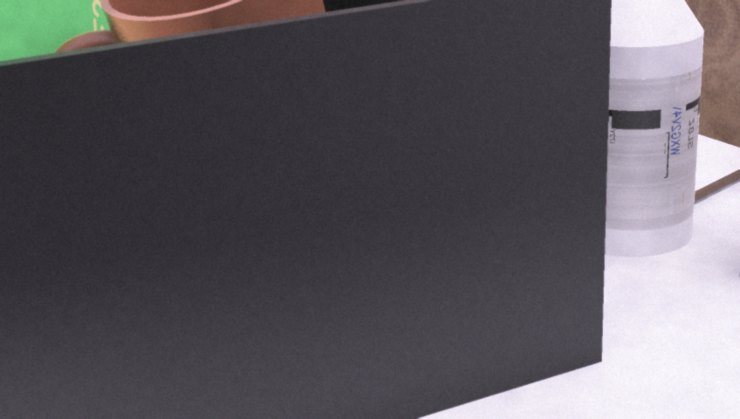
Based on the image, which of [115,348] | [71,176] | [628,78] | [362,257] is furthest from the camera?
[628,78]

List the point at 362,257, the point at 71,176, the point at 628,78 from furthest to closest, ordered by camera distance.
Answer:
1. the point at 628,78
2. the point at 362,257
3. the point at 71,176

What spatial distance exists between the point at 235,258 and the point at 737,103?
51.5 centimetres

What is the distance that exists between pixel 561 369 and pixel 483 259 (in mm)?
72

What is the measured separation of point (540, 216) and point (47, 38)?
0.733 feet

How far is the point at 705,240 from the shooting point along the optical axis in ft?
2.035

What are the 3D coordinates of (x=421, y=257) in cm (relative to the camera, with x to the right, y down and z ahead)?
(2.0, 1.8, 44.6)

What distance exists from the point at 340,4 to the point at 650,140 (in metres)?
0.200

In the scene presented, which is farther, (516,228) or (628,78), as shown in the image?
(628,78)

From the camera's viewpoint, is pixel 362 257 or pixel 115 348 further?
pixel 362 257

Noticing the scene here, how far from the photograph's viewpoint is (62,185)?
37.5cm

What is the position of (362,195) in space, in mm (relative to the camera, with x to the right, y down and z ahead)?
(-3, -5, 426)

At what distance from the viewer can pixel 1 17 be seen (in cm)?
47.0

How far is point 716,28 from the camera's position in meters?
0.814

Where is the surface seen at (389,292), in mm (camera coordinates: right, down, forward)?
(8, 32, 445)

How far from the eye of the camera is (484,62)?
430 millimetres

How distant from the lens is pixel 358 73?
409 millimetres

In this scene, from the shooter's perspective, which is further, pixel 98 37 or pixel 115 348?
pixel 98 37

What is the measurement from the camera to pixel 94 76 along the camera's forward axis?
0.368 metres

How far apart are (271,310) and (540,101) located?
0.131 meters

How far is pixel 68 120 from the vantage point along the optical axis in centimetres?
36.9

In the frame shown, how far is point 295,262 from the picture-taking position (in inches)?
16.62

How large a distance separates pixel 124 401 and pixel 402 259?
11.6cm
